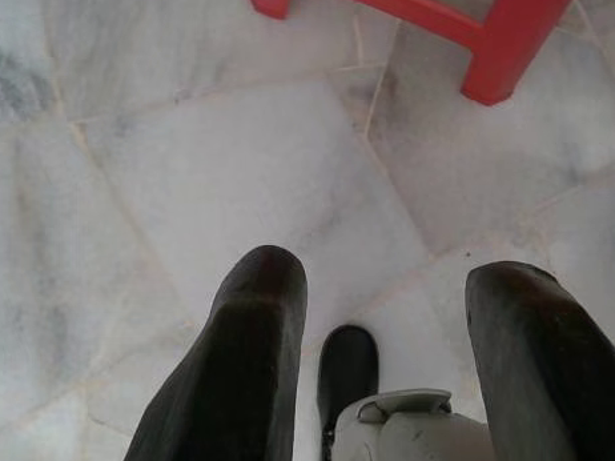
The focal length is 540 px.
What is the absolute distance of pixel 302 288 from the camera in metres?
0.098

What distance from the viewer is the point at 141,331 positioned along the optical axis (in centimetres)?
64.7

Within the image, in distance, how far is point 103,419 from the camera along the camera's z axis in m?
0.643

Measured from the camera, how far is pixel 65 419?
0.645m

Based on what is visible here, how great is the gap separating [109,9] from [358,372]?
0.519 metres

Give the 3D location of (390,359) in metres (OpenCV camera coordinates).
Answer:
(0.098, 0.152, 0.634)

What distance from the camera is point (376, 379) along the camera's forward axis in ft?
2.022

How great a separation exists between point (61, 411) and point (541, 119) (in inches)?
26.20

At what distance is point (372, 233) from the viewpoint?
64.6 centimetres

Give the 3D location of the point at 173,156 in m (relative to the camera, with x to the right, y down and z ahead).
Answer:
(-0.157, -0.086, 0.659)

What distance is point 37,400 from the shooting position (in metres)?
0.649

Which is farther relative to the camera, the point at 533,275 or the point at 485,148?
the point at 485,148

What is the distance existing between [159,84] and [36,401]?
39.7cm

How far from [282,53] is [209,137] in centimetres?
13.3

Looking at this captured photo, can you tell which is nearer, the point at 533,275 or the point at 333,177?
the point at 533,275

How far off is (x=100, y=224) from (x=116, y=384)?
0.615 ft

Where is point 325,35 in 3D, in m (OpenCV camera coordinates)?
(0.022, -0.234, 0.662)

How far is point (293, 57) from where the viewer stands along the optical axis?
0.662 meters

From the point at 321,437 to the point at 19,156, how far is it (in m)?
0.486

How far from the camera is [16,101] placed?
673 millimetres

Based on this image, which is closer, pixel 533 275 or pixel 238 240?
pixel 533 275
